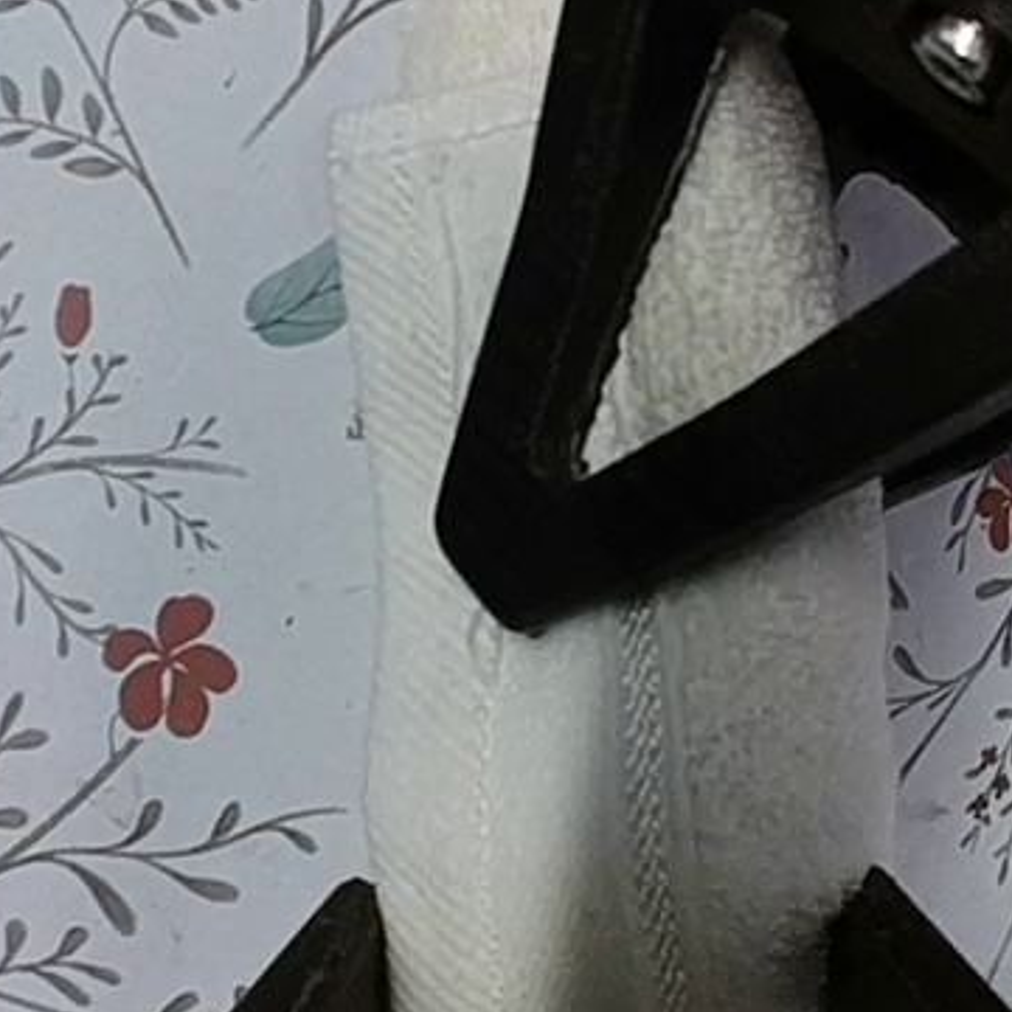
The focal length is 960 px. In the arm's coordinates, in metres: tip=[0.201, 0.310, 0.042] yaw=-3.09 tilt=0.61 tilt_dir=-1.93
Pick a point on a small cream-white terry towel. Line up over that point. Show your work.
Small cream-white terry towel: pixel (628, 802)
Where the gripper would land: (609, 919)
Gap right in the picture ≈ -0.001 m
Gap up in the picture ≈ 0.017 m
Picture right, in the arm's axes = (cos(yaw), sin(yaw)) = (cos(-3.09), sin(-3.09)) = (-0.999, -0.052)
Picture up, in the arm's axes = (-sin(yaw), cos(yaw)) = (0.052, -0.999)
Move = gap right × picture right + gap up × picture up = -0.001 × (-0.999, -0.052) + 0.017 × (0.052, -0.999) = (0.002, -0.017) m
Goal = tip + move = (0.201, 0.310) + (0.002, -0.017) = (0.203, 0.293) m
Distance to move = √(0.002² + (-0.017)²) = 0.017 m
Lined up to begin with (within 0.02 m)? 0.017 < 0.02, so yes
